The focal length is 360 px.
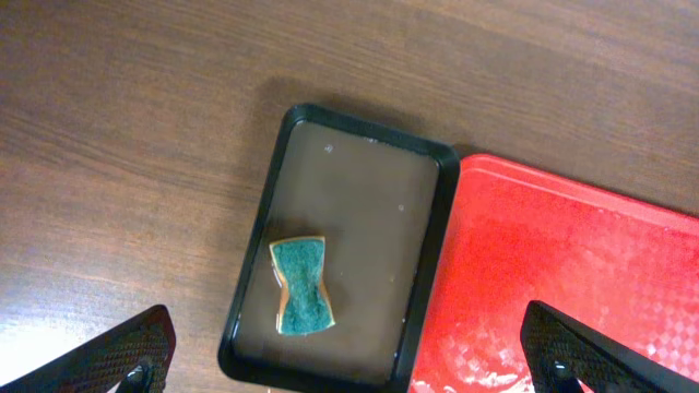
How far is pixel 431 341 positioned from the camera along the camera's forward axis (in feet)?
1.278

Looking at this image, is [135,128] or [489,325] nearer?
[135,128]

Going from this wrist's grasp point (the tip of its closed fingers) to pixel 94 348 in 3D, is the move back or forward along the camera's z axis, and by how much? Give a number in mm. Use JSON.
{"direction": "back", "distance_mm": 27}

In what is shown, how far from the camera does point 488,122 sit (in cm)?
42.3

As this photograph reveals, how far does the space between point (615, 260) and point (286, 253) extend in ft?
1.312

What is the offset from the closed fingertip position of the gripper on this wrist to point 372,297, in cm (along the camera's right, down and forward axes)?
(2.6, 7.5, 28.8)

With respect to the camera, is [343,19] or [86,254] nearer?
[86,254]

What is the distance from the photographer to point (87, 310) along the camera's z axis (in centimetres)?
34.1

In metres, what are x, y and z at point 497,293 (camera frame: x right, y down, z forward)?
(0.169, 0.110, 0.406)

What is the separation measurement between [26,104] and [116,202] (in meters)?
0.129

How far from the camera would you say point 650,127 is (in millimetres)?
460

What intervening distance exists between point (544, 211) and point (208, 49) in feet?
1.395

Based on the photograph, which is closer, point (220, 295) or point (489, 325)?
point (220, 295)

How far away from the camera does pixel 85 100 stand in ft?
1.162

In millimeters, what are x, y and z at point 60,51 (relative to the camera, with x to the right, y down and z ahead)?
(-292, -147, 354)

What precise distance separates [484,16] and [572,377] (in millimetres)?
455

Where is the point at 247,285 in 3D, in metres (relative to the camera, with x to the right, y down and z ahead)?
(-0.104, 0.089, 0.358)

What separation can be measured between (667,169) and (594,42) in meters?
0.192

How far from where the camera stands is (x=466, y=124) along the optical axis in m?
0.418

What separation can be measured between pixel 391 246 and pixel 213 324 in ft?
0.662

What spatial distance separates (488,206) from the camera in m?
0.411

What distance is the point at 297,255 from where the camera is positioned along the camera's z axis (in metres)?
0.346

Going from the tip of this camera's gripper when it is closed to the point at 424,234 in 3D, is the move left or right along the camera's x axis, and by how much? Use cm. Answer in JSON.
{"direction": "right", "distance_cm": 8.4}

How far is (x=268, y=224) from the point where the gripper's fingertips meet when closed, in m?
0.289

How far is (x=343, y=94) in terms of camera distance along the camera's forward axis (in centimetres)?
39.7
